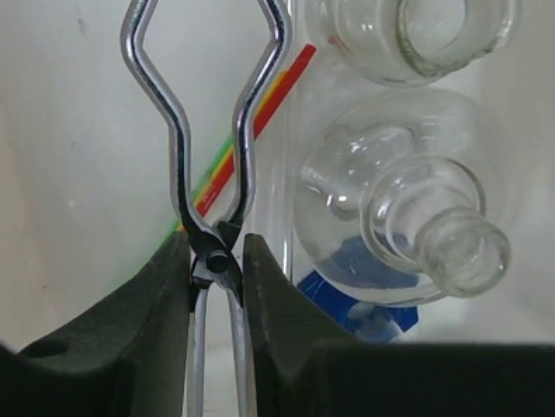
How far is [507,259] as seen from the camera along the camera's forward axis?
158 millimetres

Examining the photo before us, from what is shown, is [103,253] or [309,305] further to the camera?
[103,253]

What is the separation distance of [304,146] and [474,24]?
0.098 metres

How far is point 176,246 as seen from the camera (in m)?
0.130

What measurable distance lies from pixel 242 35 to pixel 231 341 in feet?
0.450

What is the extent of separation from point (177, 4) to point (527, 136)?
159mm

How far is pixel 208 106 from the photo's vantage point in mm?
214

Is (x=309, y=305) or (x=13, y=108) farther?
(x=13, y=108)

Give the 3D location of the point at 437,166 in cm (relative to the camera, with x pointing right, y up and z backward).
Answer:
(5.1, 1.4, -17.7)

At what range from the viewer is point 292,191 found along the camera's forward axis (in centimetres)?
23.3

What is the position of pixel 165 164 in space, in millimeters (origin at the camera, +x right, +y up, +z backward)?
(-46, 18, -220)

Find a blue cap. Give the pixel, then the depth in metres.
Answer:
(349, 303), 0.246 metres

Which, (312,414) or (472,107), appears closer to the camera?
(312,414)

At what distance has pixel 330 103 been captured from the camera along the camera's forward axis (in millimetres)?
222

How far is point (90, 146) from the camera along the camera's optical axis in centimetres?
21.2

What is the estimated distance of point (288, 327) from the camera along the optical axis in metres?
0.085

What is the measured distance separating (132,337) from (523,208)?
22.1 centimetres

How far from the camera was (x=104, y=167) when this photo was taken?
216mm
